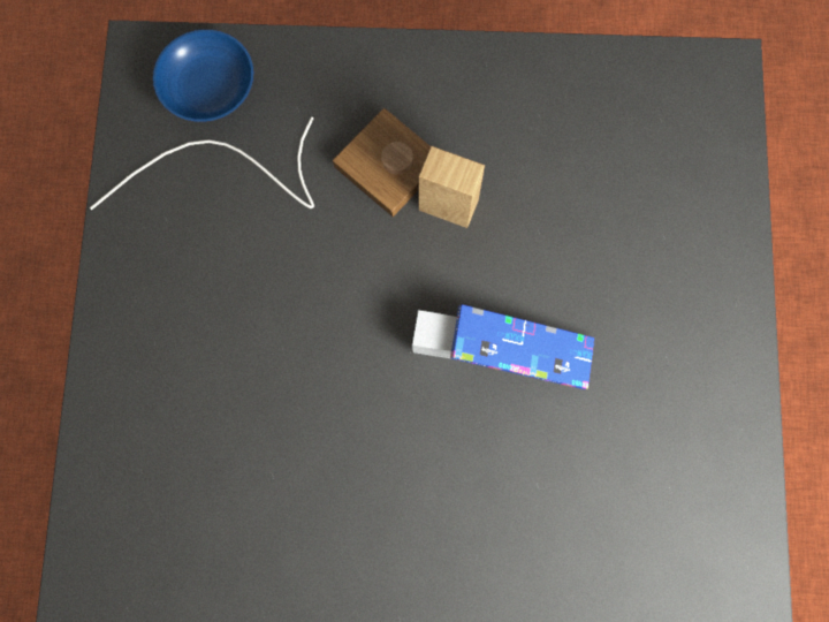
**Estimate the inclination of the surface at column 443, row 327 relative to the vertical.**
90°

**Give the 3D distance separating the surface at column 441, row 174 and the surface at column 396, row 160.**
0.11m

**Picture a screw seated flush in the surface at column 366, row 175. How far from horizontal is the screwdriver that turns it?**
90°

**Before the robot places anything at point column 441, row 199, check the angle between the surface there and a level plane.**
90°

